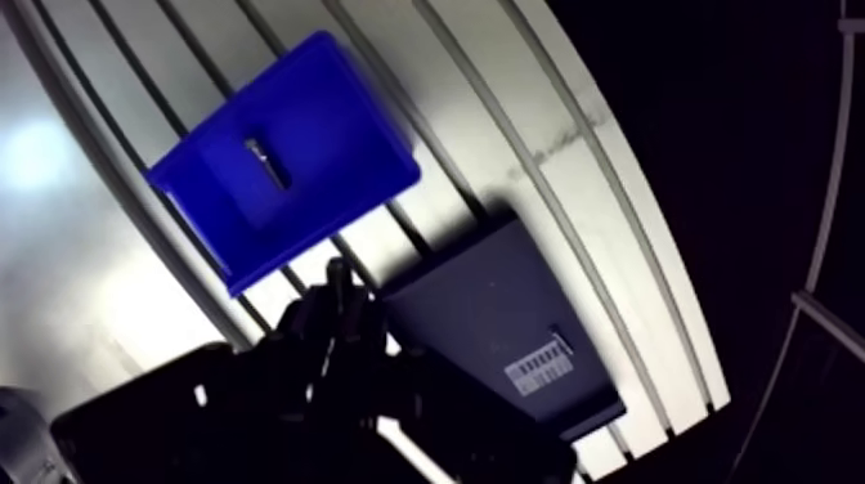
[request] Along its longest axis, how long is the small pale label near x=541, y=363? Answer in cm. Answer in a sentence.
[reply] The actual length of the small pale label near x=541, y=363 is close to 5.1 cm.
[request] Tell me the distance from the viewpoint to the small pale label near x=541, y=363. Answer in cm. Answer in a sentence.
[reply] The small pale label near x=541, y=363 sits 40.0 cm from the camera.
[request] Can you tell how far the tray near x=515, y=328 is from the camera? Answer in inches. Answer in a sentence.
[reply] Relative to the camera, the tray near x=515, y=328 sits at a depth of 15.3 in.
